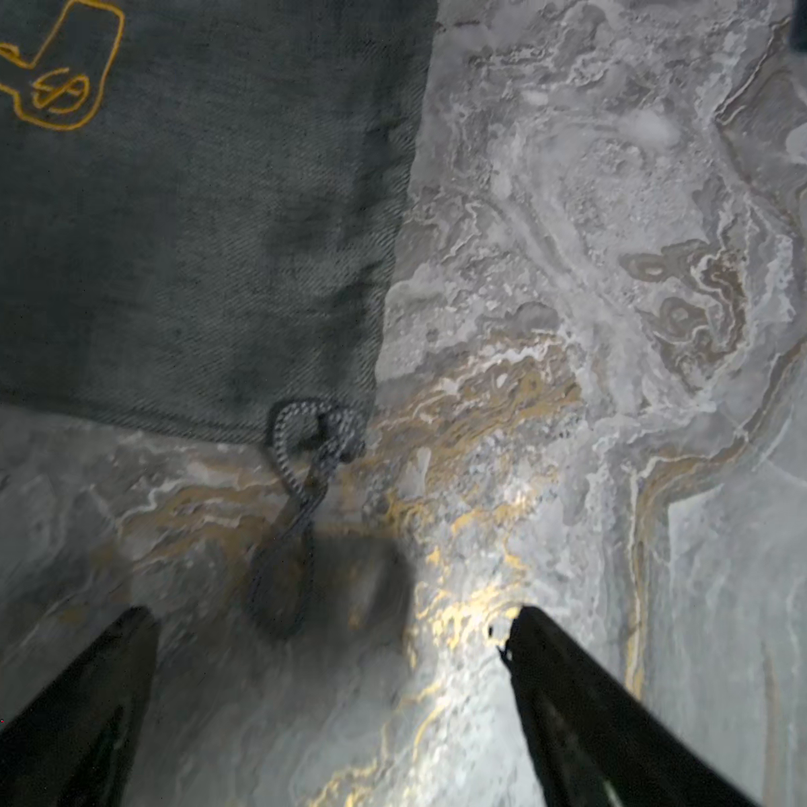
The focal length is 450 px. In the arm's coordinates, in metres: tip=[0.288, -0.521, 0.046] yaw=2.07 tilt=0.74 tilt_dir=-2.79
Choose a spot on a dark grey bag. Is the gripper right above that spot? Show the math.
Dark grey bag: at (72, 206)
Where the gripper would land: (326, 608)
Offset right in the picture ≈ -0.077 m
Offset up in the picture ≈ 0.107 m
Picture right, in the arm's axes = (cos(yaw), sin(yaw)) = (cos(2.07), sin(2.07)) = (-0.479, 0.878)
Picture up, in the arm's axes = (-sin(yaw), cos(yaw)) = (-0.878, -0.479)
Move = offset right · picture right + offset up · picture up = -0.077 · (-0.479, 0.878) + 0.107 · (-0.878, -0.479) = (-0.057, -0.119) m
Goal = tip + move = (0.288, -0.521) + (-0.057, -0.119) = (0.231, -0.640) m
Distance to move = √((-0.057)² + (-0.119)²) = 0.132 m
Lined up (within 0.02 m)? 0.132 ≥ 0.02, so no
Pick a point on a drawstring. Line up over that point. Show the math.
Drawstring: at (283, 559)
Where the gripper would land: (326, 608)
Offset right in the picture ≈ -0.012 m
Offset up in the picture ≈ 0.011 m
Picture right, in the arm's axes = (cos(yaw), sin(yaw)) = (cos(2.07), sin(2.07)) = (-0.479, 0.878)
Picture up, in the arm's axes = (-sin(yaw), cos(yaw)) = (-0.878, -0.479)
Move = offset right · picture right + offset up · picture up = -0.012 · (-0.479, 0.878) + 0.011 · (-0.878, -0.479) = (-0.004, -0.016) m
Goal = tip + move = (0.288, -0.521) + (-0.004, -0.016) = (0.284, -0.537) m
Distance to move = √((-0.004)² + (-0.016)²) = 0.016 m
Lined up already (within 0.02 m)? 0.016 < 0.02, so yes
